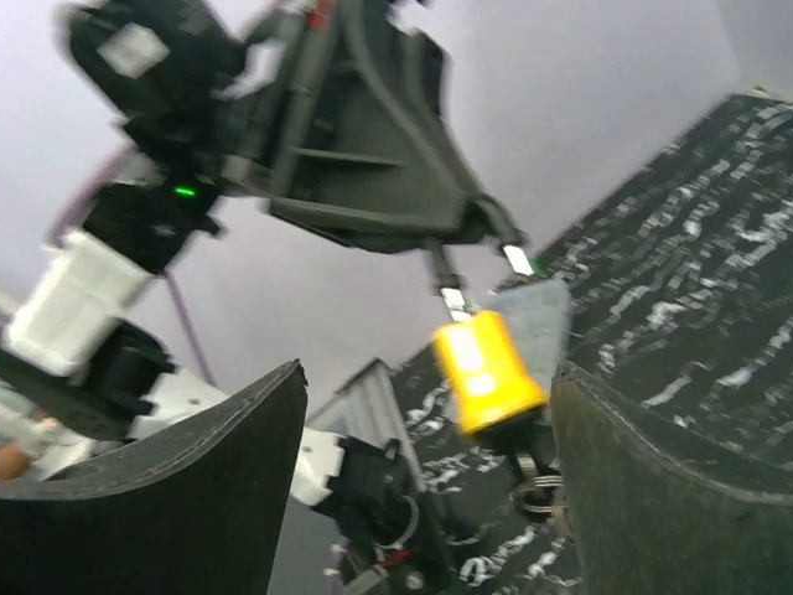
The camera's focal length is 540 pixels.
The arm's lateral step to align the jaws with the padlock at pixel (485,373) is 2.4 centimetres to the right.
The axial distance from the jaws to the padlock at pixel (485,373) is 0.7 centimetres.
